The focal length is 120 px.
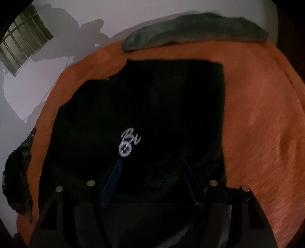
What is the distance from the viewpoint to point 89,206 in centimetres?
5.2

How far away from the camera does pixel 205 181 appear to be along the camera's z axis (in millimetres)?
76

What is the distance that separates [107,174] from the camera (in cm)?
8.8

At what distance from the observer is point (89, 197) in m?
0.059

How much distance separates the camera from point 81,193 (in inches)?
2.40

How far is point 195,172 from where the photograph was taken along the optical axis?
0.088 m

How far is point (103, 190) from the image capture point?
0.232 ft
